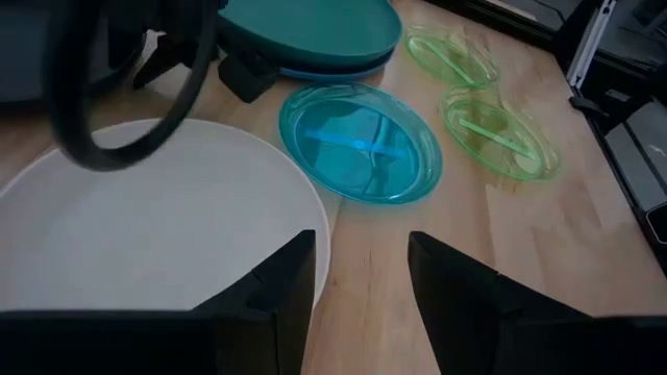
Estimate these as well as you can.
Input: which object is farther from the fingertips, the large teal plate seen at 325,34 or the blue plate seen at 360,141? just the name please.
Output: large teal plate
Input: Judging by the image, which way, down or up, should the white plate seen at 140,238 go to reach the large teal plate seen at 325,34?
Output: up
Input: Depth from the camera, the blue plate seen at 360,141 as reference: is the white plate seen at 140,238 farther or closer?
Output: closer
Input: Which direction, right or left, would a robot push the white plate seen at 140,238 to get it to the large teal plate seen at 325,34?
Output: right
